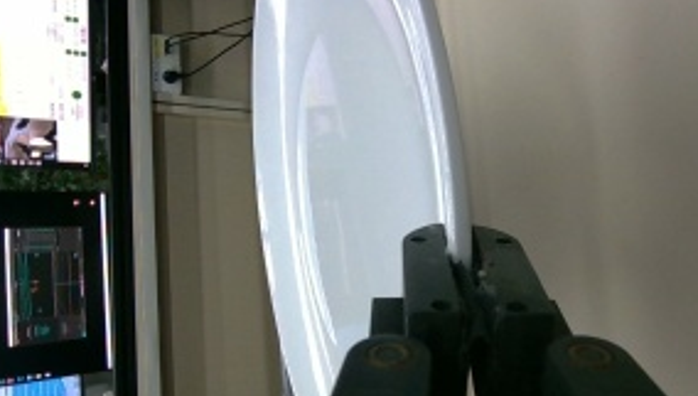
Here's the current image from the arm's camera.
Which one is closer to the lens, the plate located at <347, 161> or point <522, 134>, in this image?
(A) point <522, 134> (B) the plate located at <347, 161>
(B)
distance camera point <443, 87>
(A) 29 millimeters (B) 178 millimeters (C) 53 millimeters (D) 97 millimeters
(D)
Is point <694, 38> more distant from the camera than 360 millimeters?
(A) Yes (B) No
(B)
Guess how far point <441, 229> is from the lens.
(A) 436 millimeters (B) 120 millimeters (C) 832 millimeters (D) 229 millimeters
(B)
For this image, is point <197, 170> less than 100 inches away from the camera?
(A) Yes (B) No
(A)
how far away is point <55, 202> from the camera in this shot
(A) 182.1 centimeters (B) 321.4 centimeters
(A)
